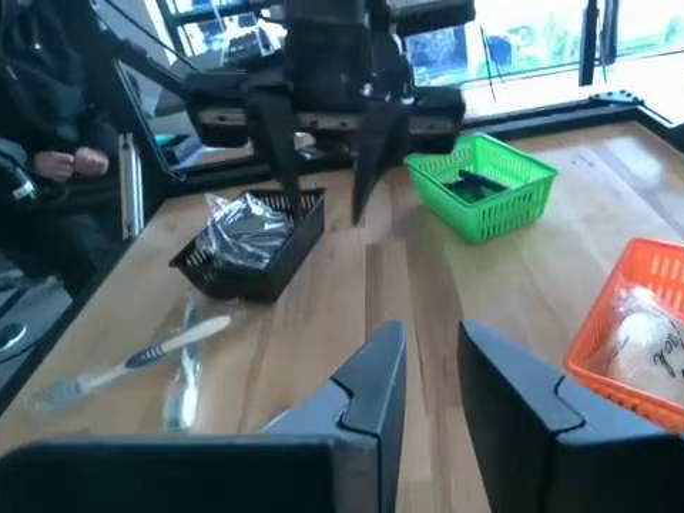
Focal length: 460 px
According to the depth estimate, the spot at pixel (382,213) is 56.2 centimeters from the camera.
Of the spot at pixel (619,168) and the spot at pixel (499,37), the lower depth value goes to the spot at pixel (619,168).
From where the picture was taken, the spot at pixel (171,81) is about 64.0 centimeters away.
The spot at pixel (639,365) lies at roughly 26.4 centimeters from the camera.
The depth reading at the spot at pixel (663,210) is 44.4 centimeters.
